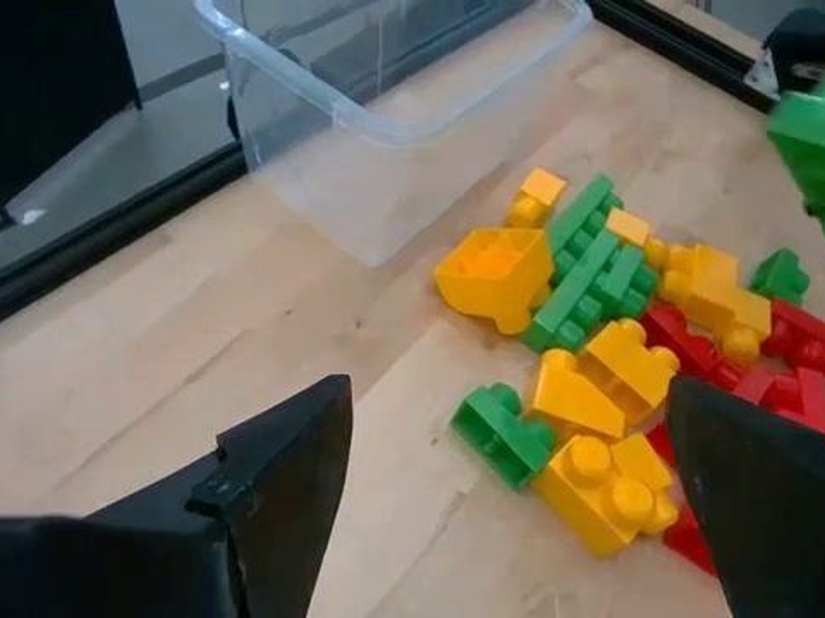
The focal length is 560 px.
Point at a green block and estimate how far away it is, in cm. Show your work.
Pixel: (514, 445)
Endpoints: (469, 394), (541, 468)
Span in the image = √((541 − 469)² + (468 − 394)²) = 103 px
Real span ≈ 6.3 cm
Depth = focal length × real span / span in the image = 560 × 6.3 / 103 = 34.3 cm
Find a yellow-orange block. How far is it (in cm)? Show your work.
Pixel: (492, 275)
Endpoints: (457, 249), (548, 294)
Span in the image = √((548 − 457)² + (294 − 249)²) = 102 px
Real span ≈ 7.7 cm
Depth = focal length × real span / span in the image = 560 × 7.7 / 102 = 42.3 cm
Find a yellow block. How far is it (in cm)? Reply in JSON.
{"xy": [542, 187], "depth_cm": 48.2}
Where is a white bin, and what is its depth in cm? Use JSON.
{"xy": [389, 88], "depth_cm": 56.5}
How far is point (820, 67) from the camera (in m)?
0.308
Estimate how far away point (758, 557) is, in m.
0.078
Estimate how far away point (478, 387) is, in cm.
36.4
